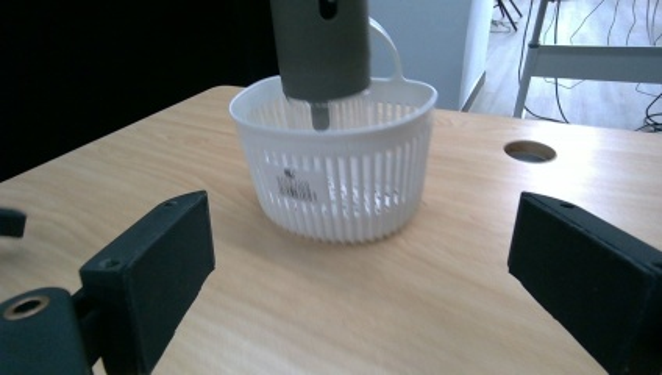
Q1. What's the distance to the cylinder near <322, 42> from the camera position? (Unit: millimetres)
A1. Roughly 192 mm.

Q2. Estimate the distance from the camera to the basket near <344, 164>. (Unit: millimetres)
A2. Roughly 225 mm.

Q3. How do the surface at <99, 336> and the surface at <358, 266> compare, which is closer to the camera?
A3. The surface at <99, 336>.

Q4. Tell me how far into the scene the surface at <252, 66> sits, measured from the camera. (Unit: millimetres)
A4. Roughly 1406 mm.

Q5. How much distance separates the camera from the surface at <320, 47>? (Unit: millimetres)
A5. Roughly 193 mm.

Q6. Which sits in front relative to the camera, the surface at <347, 157> or the surface at <623, 261>?
A6. The surface at <623, 261>.

Q7. camera to the surface at <590, 63> distance pls
(Unit: millimetres)
A7. Roughly 1439 mm.

Q8. Based on this photo, what's the distance between the cylinder near <322, 42> and the basket near <344, 164>? (Unit: millimetres)
A8. Roughly 76 mm.

